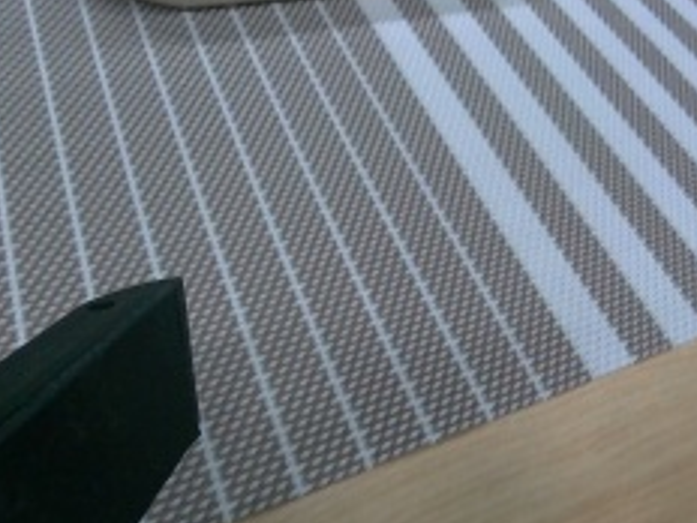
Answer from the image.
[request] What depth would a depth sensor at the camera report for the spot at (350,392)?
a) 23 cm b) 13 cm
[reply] b) 13 cm
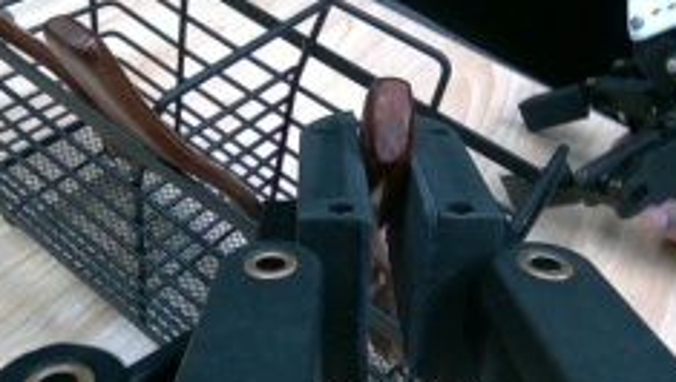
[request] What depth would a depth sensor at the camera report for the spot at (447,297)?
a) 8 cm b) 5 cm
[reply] a) 8 cm
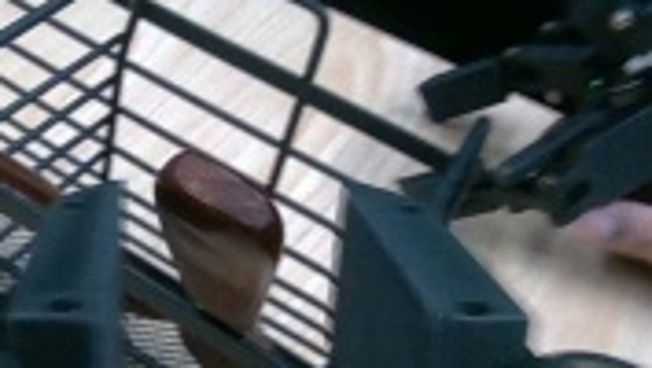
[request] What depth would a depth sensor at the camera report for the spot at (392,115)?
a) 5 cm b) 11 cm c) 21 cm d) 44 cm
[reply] d) 44 cm
